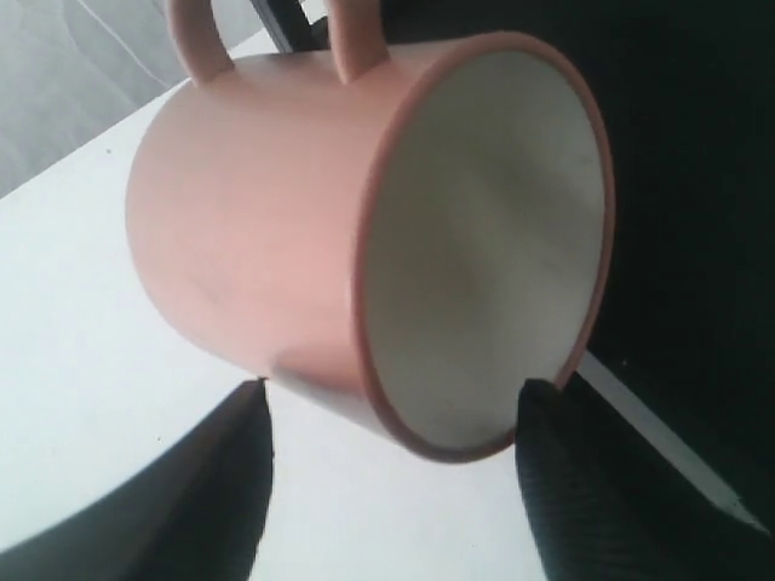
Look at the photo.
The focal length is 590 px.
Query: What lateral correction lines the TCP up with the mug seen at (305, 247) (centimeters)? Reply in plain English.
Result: The lateral offset of the mug seen at (305, 247) from the gripper fingertips is 1.5cm left.
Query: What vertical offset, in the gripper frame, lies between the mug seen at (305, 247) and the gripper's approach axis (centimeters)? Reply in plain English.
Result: Looking through the wrist camera, the vertical separation between the gripper's forward line and the mug seen at (305, 247) is 3.9cm up.
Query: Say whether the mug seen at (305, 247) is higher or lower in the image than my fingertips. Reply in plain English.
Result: In the image, the mug seen at (305, 247) appears higher than the fingertips.
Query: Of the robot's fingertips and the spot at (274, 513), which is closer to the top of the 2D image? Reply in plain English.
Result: The robot's fingertips are closer to the top edge than the spot at (274, 513).
